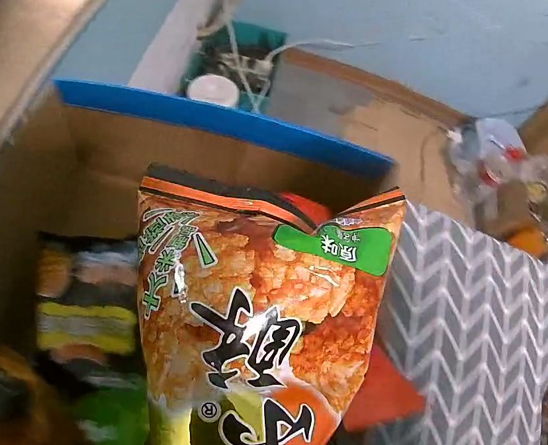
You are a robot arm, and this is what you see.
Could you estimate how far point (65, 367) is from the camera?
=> Around 19.4 centimetres.
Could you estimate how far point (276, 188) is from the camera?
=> Around 28.4 centimetres.
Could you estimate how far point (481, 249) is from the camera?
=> Around 36.7 centimetres.
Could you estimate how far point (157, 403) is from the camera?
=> Around 8.5 centimetres.
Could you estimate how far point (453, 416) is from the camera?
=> Around 29.1 centimetres.
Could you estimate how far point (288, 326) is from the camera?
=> Around 9.0 centimetres.
